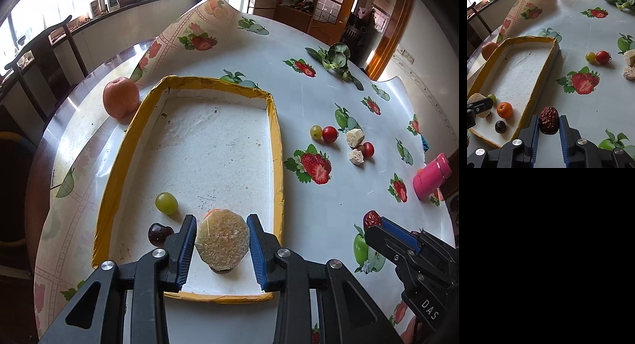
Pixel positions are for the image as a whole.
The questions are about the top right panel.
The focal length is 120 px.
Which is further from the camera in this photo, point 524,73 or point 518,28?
point 518,28

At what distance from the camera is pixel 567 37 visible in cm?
34.7

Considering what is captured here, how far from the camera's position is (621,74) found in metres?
0.241

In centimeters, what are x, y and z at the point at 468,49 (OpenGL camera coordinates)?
(-84.9, 36.1, -101.8)

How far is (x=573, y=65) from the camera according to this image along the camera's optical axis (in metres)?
0.293

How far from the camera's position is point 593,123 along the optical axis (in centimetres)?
20.1

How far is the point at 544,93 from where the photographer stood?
27.0 cm

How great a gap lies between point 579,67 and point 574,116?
0.402ft

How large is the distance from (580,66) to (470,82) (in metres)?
0.363

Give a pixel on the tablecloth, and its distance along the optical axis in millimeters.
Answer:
(614, 99), 214 millimeters

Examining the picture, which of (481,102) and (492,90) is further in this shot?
(492,90)

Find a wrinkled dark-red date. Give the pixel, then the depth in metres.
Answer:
(549, 120), 0.110 metres

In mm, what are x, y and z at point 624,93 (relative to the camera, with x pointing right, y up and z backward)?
(148, -17, -215)

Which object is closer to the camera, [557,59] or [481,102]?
[481,102]

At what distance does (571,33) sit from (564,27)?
0.124 ft

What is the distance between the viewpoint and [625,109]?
0.195 m

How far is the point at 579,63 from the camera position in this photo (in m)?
0.290

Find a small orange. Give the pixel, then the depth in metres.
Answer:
(504, 109), 0.238 metres

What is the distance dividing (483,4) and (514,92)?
131.6cm

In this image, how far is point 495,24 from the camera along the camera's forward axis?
1.154m
